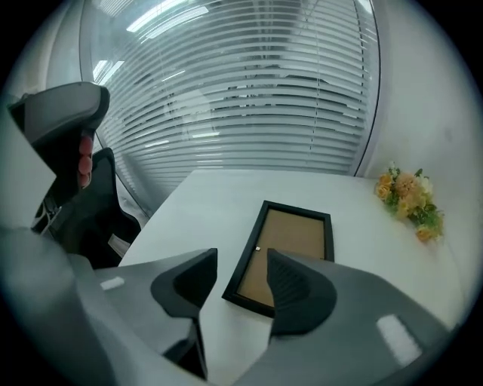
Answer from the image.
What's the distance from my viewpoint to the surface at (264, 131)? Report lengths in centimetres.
Estimated at 27.0 cm.

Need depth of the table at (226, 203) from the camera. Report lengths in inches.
Its depth is about 8.8 in.

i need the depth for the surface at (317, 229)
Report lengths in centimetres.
Maybe 15.6 cm.

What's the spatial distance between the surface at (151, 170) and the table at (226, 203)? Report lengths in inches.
roughly 17.2 in

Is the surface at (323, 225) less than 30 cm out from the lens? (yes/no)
yes

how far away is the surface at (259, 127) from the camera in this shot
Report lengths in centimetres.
It's roughly 26.4 cm from the lens.

